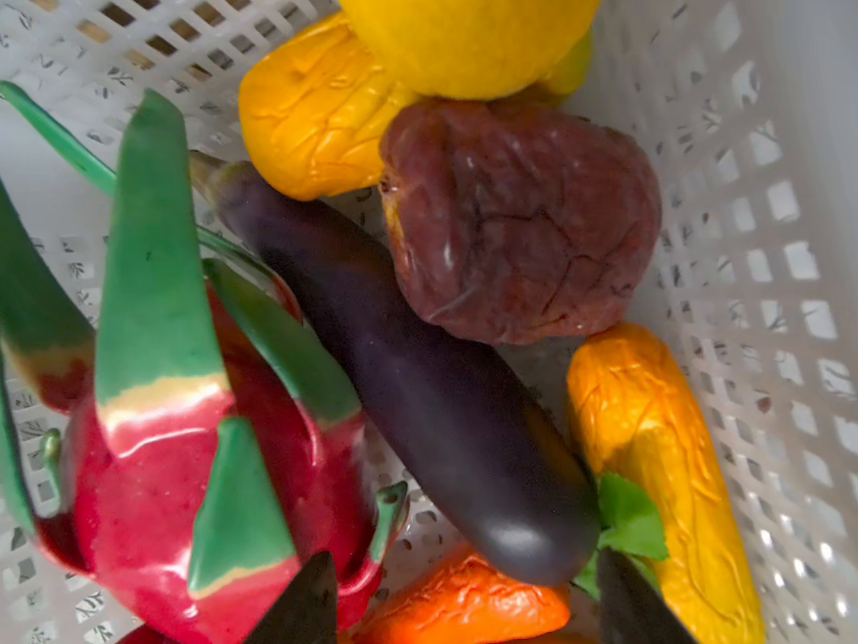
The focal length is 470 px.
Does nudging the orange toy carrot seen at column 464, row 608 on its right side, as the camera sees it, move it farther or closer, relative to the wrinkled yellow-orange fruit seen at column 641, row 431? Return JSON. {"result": "farther"}
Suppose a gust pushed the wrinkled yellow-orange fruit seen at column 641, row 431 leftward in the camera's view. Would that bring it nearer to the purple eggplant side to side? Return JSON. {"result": "yes"}
